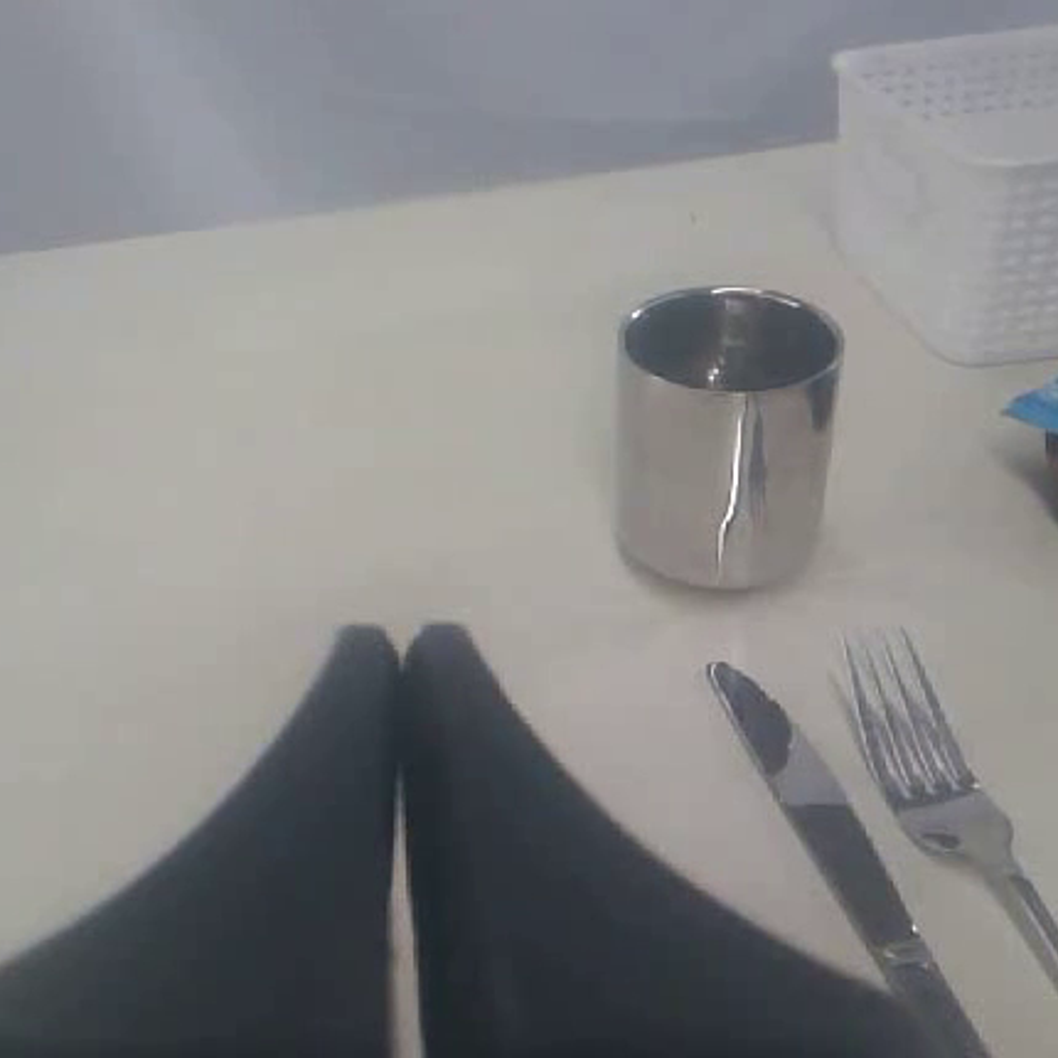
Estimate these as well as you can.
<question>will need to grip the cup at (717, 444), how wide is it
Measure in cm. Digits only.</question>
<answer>6</answer>
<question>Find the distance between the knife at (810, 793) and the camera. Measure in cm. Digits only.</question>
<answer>31</answer>
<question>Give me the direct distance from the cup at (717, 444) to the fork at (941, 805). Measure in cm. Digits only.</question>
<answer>11</answer>
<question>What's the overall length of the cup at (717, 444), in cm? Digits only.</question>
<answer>9</answer>
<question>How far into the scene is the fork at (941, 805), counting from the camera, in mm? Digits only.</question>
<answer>306</answer>
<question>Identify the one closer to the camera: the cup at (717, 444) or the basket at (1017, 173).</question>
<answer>cup</answer>
